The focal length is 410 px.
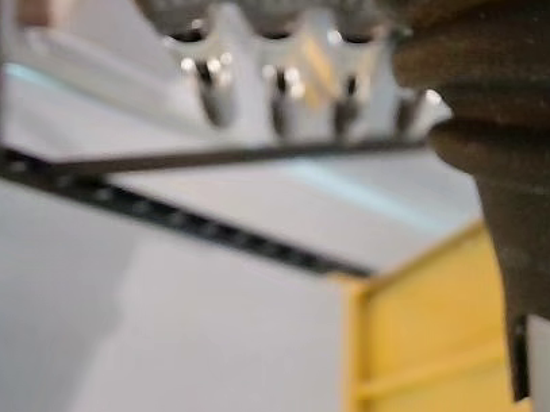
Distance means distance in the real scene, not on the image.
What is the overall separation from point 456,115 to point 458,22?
0.016 m

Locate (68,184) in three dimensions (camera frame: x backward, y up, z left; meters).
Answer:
(-0.572, 0.029, 0.278)

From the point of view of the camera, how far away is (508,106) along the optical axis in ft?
0.172

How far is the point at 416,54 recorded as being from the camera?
6.3 cm

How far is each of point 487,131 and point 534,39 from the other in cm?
1.5

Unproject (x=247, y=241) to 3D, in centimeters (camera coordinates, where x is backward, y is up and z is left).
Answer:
(-73.1, -6.3, 4.7)

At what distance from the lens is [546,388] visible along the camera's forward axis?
69mm

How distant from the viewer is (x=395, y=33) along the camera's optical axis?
98 millimetres

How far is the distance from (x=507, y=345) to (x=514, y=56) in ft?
0.189

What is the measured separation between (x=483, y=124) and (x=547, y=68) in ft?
0.047

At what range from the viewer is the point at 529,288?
6.7 centimetres

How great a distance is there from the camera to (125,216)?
0.633 metres

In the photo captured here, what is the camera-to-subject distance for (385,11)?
0.225 feet

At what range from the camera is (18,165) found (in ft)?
1.826

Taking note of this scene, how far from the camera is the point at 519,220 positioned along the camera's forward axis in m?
0.063

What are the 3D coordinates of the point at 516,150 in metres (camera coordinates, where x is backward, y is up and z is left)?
(-0.053, 0.007, -0.032)
